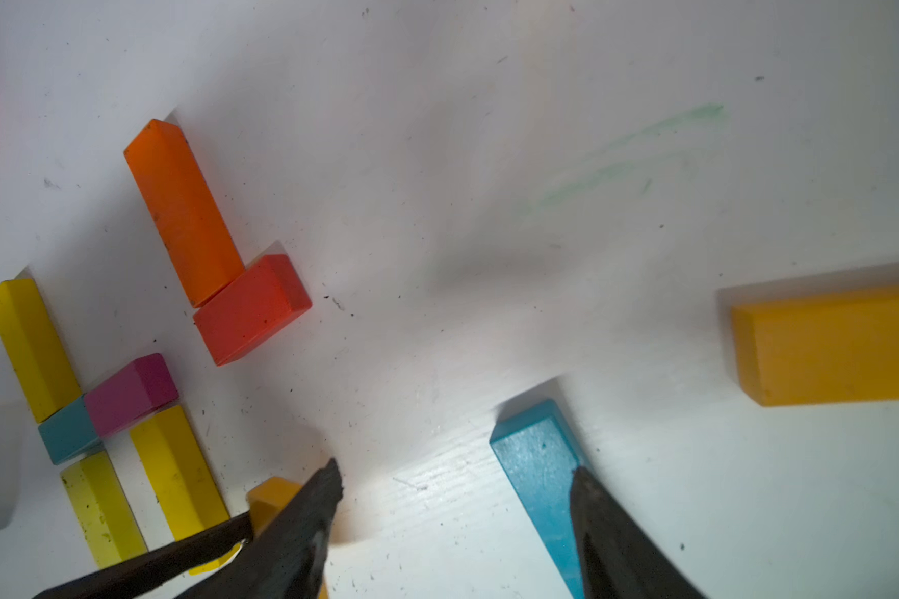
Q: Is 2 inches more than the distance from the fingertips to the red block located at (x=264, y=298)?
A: no
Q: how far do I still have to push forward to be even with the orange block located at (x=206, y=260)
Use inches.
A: That'd be 4.0 inches.
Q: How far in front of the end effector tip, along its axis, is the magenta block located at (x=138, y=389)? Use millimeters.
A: 93 millimeters from the fingertips.
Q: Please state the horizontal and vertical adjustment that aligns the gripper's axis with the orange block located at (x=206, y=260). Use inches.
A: The gripper should go 4.9 inches left and 0.9 inches up.
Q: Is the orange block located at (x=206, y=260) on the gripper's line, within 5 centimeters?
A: no
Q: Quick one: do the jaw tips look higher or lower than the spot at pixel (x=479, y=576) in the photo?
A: In the photo, the jaw tips appear higher than the spot at pixel (x=479, y=576).
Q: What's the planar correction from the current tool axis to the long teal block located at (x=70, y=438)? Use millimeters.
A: You'd move 250 millimeters left and 95 millimeters down.
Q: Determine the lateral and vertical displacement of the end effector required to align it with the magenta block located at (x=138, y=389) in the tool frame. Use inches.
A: Shift 7.2 inches left and 2.0 inches down.
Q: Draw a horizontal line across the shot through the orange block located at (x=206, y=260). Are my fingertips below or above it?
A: The fingertips appear below the orange block located at (x=206, y=260) in the shot.
